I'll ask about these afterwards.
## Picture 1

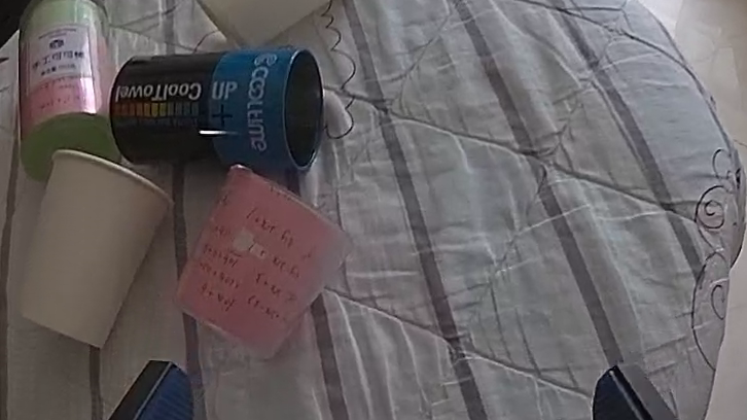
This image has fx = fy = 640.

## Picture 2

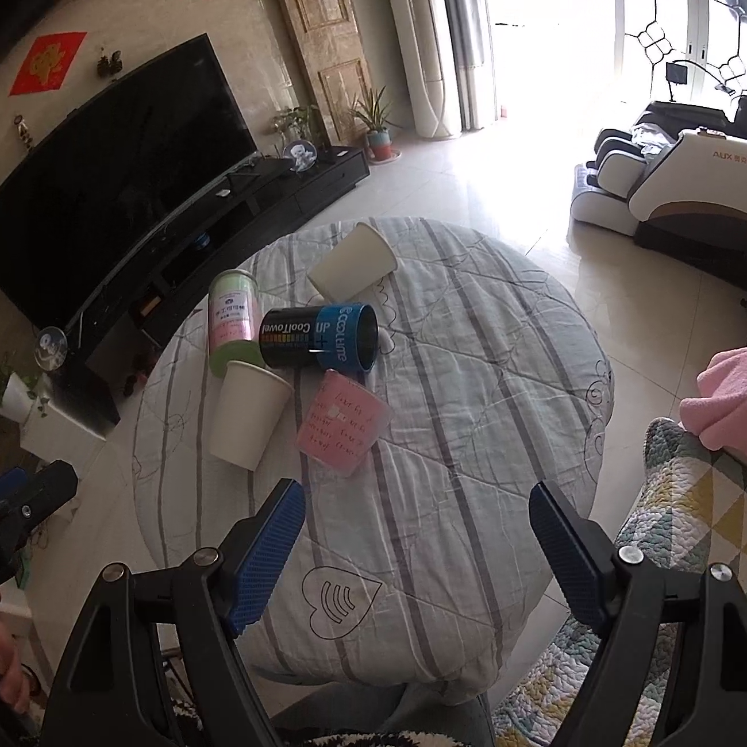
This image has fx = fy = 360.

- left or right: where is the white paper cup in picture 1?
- Left.
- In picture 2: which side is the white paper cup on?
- Left.
